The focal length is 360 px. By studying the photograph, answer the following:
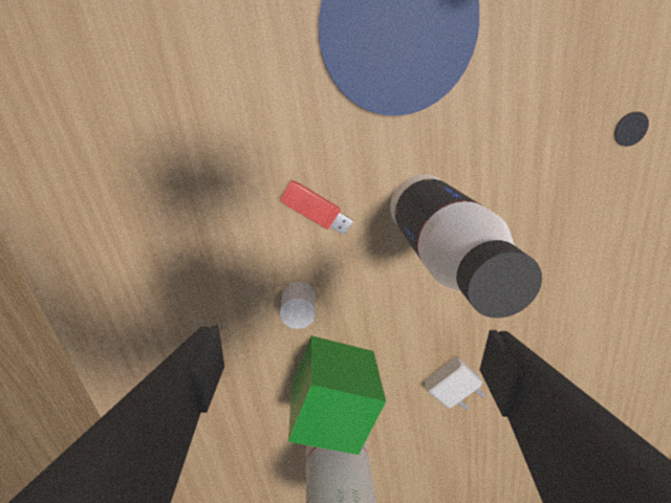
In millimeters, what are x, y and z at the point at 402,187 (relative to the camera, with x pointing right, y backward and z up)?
(45, -242, 43)

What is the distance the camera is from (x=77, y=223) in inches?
9.63

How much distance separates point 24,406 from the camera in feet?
4.09

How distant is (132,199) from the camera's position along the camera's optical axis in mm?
241

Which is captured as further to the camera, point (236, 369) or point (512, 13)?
point (236, 369)

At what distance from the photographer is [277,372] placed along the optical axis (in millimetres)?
305

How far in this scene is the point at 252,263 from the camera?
0.867ft

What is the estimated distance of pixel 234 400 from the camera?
0.31m

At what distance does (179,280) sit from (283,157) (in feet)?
0.39

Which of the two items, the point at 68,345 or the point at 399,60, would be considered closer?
the point at 399,60

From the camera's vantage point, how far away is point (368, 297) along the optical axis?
0.28 m

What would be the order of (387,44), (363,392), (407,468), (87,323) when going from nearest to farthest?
1. (387,44)
2. (363,392)
3. (87,323)
4. (407,468)

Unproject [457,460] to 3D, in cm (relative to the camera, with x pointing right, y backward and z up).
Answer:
(12.3, -36.3, -21.1)

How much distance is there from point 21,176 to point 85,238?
2.03 inches

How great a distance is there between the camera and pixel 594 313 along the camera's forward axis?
30.2cm

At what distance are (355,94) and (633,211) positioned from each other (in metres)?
0.22

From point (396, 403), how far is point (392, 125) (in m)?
0.24
